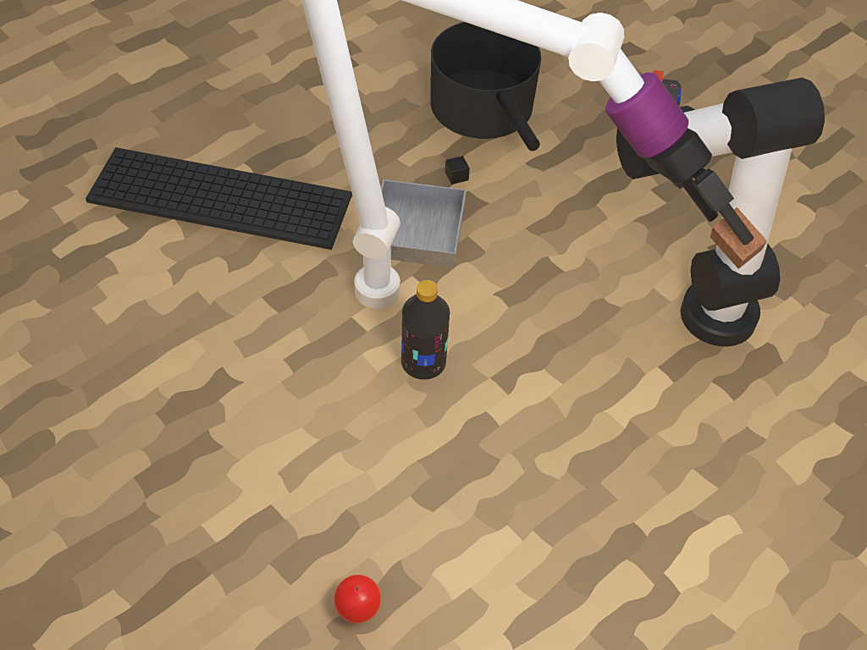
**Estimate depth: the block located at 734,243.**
1.39 m

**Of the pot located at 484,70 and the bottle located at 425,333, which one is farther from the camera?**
the pot

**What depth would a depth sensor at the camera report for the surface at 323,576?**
1.46 m

